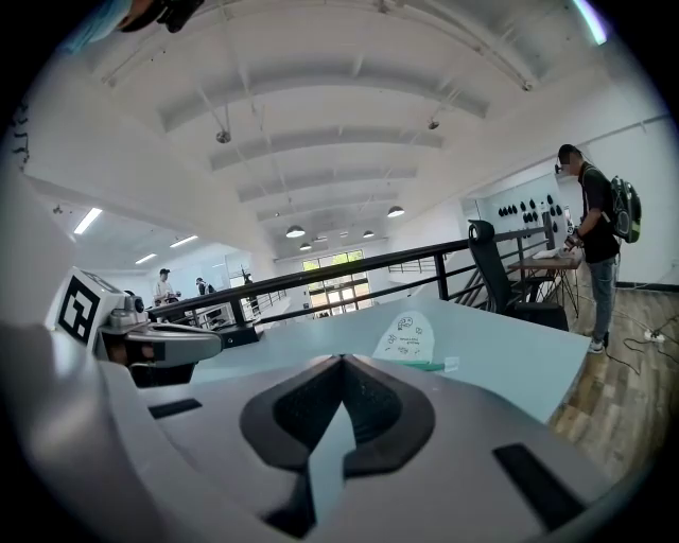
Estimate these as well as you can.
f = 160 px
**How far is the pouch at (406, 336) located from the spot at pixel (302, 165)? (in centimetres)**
458.7 centimetres or so.

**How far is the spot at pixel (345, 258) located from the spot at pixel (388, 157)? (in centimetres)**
386.5 centimetres or so.

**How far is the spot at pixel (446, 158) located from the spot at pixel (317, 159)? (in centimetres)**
356.6 centimetres or so.

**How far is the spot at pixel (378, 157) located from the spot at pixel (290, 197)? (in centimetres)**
289.1 centimetres or so.

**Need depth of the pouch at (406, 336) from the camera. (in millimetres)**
That's 396 millimetres.

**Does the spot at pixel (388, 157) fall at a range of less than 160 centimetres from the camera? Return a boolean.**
false

